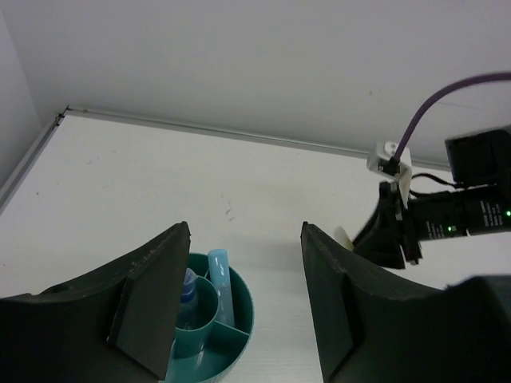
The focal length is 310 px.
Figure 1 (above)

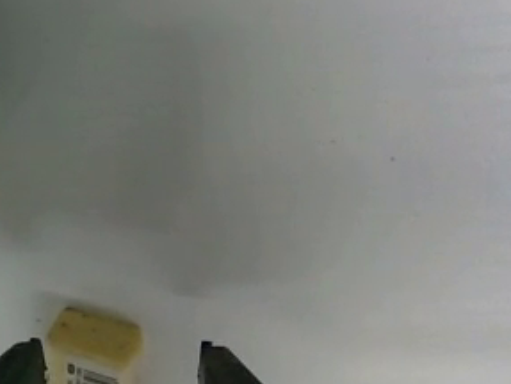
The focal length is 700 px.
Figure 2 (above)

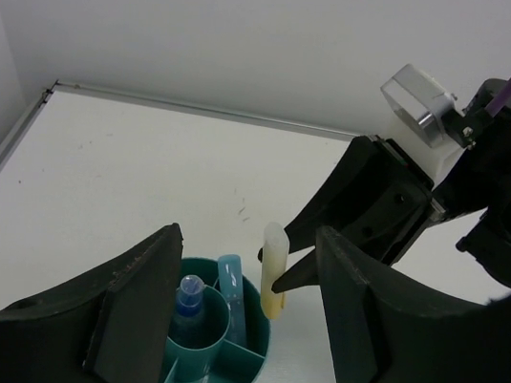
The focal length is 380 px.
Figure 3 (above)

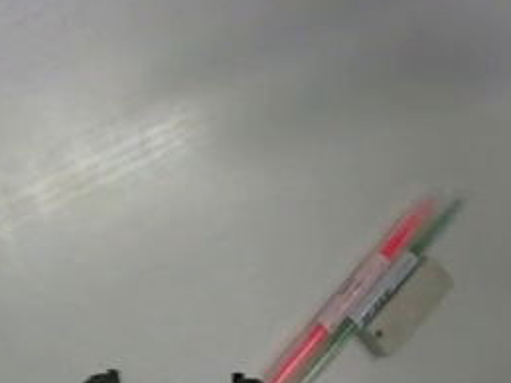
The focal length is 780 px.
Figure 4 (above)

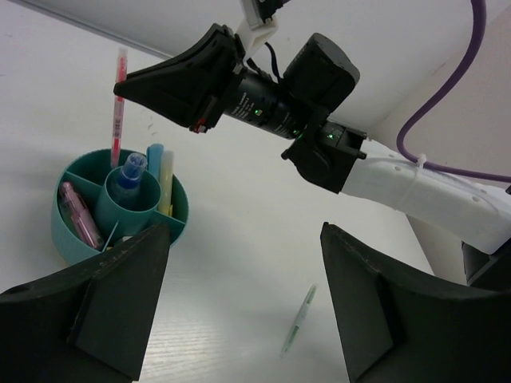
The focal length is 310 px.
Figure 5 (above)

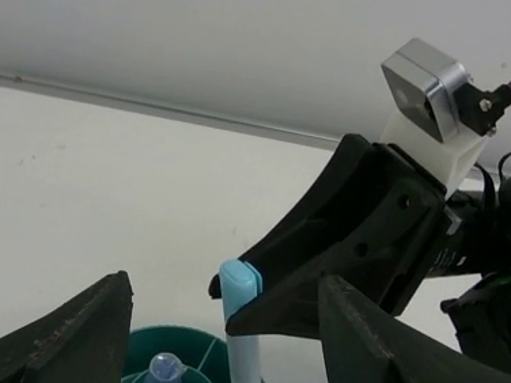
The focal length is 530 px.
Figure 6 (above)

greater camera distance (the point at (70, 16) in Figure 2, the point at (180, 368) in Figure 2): point at (180, 368) in Figure 2
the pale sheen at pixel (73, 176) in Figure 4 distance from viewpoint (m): 0.329
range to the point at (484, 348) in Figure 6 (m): 0.326
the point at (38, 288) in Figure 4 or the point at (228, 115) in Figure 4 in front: point at (38, 288) in Figure 4
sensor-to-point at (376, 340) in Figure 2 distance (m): 0.160
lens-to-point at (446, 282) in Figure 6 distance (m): 0.589
